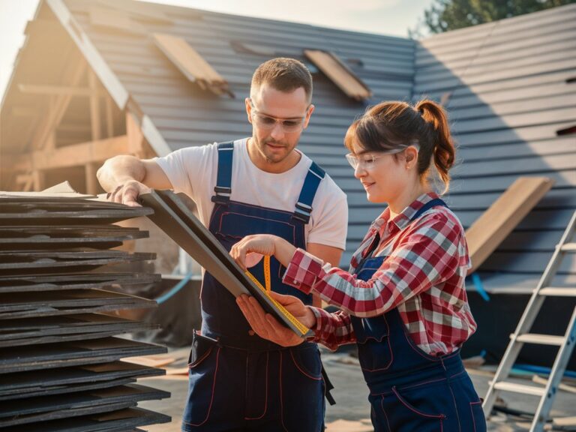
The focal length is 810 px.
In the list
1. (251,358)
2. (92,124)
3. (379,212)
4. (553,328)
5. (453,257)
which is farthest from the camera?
(92,124)

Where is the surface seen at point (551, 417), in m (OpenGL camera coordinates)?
(1.96, -1.50, -6.04)

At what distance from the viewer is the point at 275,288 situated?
2.96m

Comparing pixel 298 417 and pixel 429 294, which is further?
pixel 298 417

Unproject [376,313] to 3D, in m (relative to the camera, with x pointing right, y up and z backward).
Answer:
(0.24, -0.26, -2.19)

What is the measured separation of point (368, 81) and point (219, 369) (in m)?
9.04

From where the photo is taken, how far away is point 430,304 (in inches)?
89.7

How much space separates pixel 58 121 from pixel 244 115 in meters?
3.94

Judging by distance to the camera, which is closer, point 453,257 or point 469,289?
point 453,257

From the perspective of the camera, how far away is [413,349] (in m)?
2.26

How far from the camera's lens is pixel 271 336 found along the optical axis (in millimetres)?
2463

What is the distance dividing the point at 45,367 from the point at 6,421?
0.16 metres

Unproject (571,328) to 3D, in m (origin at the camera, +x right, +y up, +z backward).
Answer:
(1.96, -0.78, -5.61)

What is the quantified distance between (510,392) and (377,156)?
526 centimetres

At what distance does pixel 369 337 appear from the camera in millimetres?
2338

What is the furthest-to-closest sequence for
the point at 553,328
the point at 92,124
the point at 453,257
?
1. the point at 92,124
2. the point at 553,328
3. the point at 453,257

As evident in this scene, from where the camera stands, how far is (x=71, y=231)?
212 cm

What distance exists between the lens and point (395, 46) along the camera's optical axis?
42.2ft

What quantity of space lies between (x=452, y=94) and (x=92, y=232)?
9149mm

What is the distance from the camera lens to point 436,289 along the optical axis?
2.28 m

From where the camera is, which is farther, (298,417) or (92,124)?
(92,124)

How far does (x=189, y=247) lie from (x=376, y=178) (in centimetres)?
57

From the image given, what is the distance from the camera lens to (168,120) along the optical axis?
8898mm
